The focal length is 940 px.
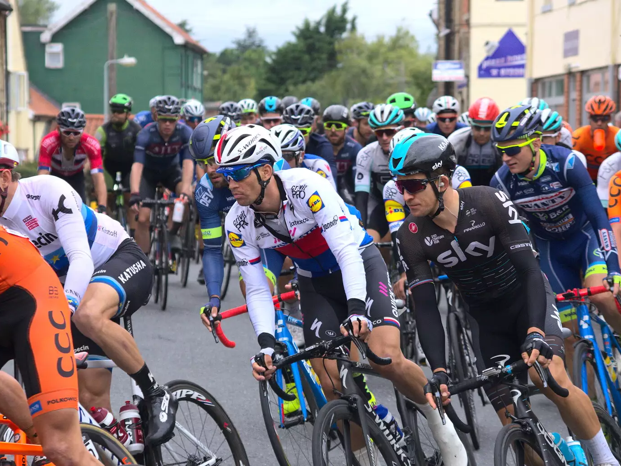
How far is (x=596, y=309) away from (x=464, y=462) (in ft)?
6.13

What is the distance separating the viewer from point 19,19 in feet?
194

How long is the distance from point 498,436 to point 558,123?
386cm

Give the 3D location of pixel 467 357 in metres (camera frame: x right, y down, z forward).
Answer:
(1.14, 0.90, 6.78)

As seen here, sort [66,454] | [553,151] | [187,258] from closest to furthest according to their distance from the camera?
[66,454]
[553,151]
[187,258]

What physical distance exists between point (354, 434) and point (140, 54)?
6532 centimetres

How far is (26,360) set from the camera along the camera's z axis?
12.4 feet

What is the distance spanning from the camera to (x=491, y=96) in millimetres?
41758

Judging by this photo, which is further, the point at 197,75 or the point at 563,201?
the point at 197,75

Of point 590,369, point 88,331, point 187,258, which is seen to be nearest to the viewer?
point 88,331

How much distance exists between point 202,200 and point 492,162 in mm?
3594

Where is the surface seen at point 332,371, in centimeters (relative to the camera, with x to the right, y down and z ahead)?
(13, 80, 543)

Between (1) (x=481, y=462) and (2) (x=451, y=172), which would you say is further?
(1) (x=481, y=462)

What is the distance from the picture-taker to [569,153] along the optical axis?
6637 mm

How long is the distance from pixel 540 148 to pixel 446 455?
101 inches

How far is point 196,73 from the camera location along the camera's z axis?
73727 mm

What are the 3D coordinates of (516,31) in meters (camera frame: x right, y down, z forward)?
(9.38, -9.15, 42.40)

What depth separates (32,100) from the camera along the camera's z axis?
210ft

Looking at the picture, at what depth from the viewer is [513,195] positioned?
690 cm

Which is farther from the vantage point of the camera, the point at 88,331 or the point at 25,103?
the point at 25,103

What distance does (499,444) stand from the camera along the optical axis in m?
4.15

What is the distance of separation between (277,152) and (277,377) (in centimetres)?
149

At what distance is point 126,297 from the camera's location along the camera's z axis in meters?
5.16
